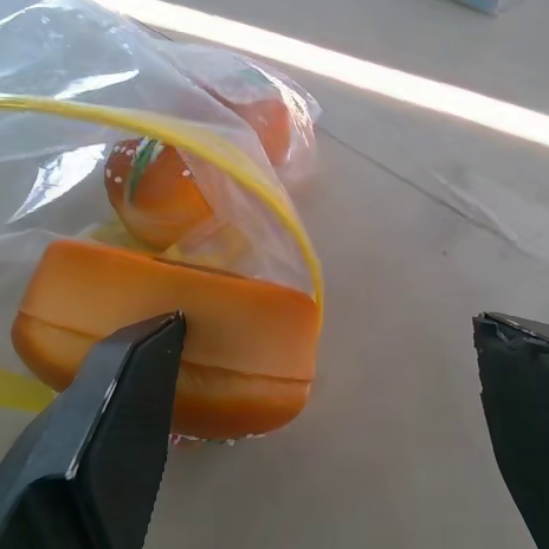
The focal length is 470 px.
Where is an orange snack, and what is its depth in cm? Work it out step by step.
Position in the image: (156, 200)
Opposite edges: (118, 142), (184, 235)
Apparent size = √((184 - 118)² + (235 - 142)²) = 114 px
Actual size ≈ 3.7 cm
Depth = focal length · actual size / apparent size = 470 · 3.7 / 114 = 15.3 cm
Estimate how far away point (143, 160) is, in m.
0.142
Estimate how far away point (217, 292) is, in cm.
10.3
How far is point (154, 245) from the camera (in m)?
0.149
